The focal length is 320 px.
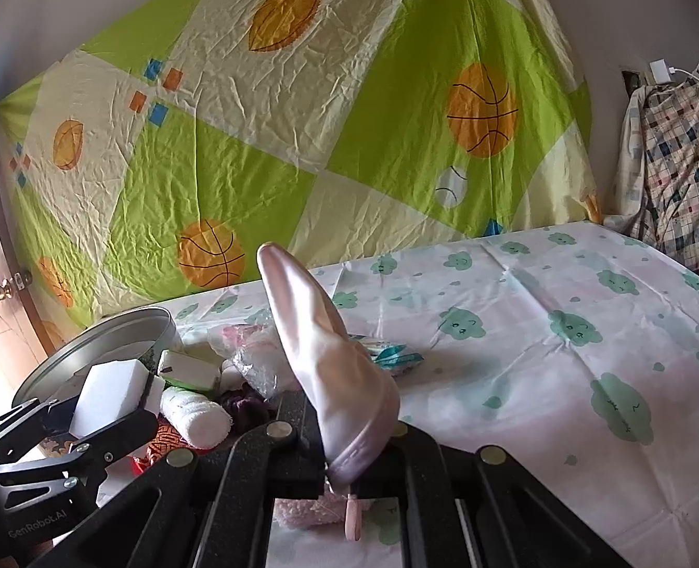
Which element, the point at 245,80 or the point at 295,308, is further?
the point at 245,80

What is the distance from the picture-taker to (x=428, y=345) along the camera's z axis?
0.29m

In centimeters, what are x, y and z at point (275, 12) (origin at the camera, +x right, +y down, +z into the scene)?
(-11.5, -45.7, 38.2)

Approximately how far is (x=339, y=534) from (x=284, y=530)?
0.03 metres

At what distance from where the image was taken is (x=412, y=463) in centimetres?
6.8

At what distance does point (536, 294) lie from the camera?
0.31m

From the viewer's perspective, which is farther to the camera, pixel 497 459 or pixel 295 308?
pixel 295 308

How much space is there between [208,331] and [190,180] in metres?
0.28

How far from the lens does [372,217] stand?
1.799 feet

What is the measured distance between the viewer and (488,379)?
223 millimetres

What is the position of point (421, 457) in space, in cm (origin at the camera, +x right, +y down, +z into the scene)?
(1.8, 4.3, 7.0)

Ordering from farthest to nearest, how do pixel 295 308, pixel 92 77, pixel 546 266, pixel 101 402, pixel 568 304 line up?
pixel 92 77
pixel 546 266
pixel 568 304
pixel 101 402
pixel 295 308

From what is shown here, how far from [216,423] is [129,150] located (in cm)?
57.7

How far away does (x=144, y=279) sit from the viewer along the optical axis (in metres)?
0.60

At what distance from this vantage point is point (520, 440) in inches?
6.43

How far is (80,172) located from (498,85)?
0.87m

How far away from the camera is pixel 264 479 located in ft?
0.20

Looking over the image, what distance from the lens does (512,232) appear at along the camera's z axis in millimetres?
513

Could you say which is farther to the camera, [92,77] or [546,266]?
[92,77]

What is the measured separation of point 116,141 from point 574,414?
789 mm

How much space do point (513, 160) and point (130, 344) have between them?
2.320ft

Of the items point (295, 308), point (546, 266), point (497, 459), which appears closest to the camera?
point (497, 459)

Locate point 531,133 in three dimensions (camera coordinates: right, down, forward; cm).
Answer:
(31.9, -25.7, 44.2)
